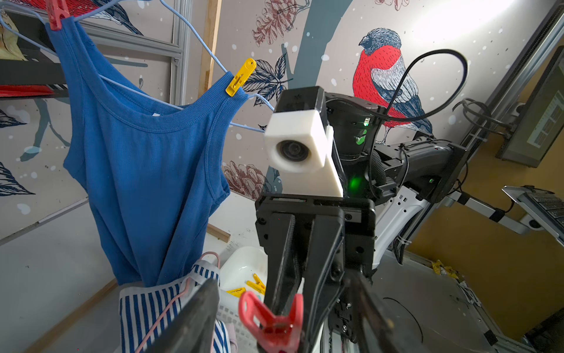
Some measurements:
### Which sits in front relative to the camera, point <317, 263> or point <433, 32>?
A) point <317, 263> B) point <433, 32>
A) point <317, 263>

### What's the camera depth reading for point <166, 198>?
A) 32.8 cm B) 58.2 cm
A) 32.8 cm

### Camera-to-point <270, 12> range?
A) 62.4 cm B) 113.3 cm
A) 62.4 cm

